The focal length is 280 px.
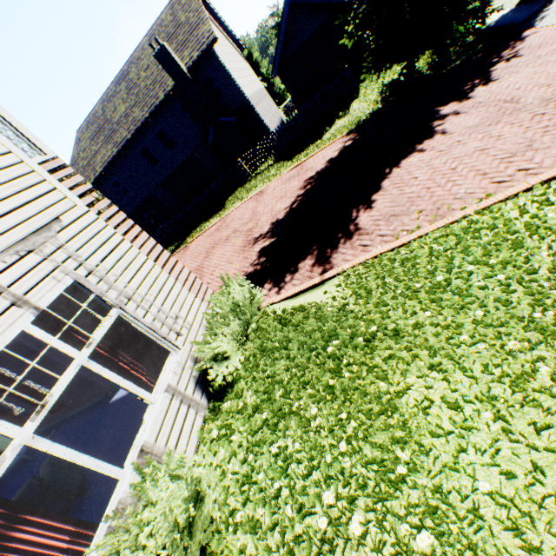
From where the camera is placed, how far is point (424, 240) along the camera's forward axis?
5055 millimetres

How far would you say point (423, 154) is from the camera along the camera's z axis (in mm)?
7559

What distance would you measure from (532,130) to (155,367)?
28.5 ft

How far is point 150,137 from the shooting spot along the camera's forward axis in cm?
2055

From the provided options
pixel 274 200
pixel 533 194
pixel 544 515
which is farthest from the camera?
pixel 274 200

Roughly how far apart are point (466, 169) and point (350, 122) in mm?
10464

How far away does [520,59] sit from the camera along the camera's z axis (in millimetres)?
8586

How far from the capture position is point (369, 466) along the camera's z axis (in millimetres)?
2725

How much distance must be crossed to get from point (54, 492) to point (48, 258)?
4.40 metres

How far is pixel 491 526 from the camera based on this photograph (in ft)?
7.13

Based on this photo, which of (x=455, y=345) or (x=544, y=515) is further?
(x=455, y=345)

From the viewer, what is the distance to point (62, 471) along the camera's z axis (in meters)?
5.33

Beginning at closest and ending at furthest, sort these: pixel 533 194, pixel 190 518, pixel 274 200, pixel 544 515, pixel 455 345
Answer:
pixel 544 515, pixel 190 518, pixel 455 345, pixel 533 194, pixel 274 200

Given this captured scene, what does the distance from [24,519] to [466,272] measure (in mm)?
5990

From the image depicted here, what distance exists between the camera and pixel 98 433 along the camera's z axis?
6.68 m

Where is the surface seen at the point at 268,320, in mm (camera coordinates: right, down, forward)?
(-208, 877, 5789)

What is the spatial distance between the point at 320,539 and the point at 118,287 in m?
4.07

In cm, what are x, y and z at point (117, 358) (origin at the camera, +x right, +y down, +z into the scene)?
(-245, 123, 425)

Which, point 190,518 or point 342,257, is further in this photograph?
point 342,257

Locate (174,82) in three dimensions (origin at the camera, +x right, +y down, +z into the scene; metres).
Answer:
(-6.83, -12.84, 18.30)

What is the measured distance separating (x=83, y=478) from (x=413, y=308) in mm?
7205

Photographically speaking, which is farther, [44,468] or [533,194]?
[44,468]

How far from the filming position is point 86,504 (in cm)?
503
